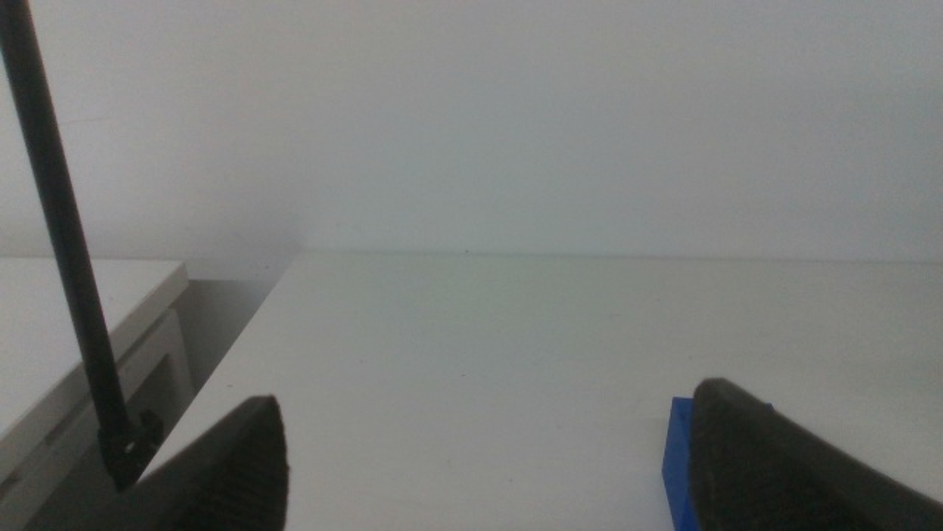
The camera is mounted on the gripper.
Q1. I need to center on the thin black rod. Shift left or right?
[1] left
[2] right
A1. 1

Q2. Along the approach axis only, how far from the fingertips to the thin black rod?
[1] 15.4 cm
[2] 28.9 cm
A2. 2

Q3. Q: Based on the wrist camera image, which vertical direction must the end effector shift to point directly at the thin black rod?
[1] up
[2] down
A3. 1

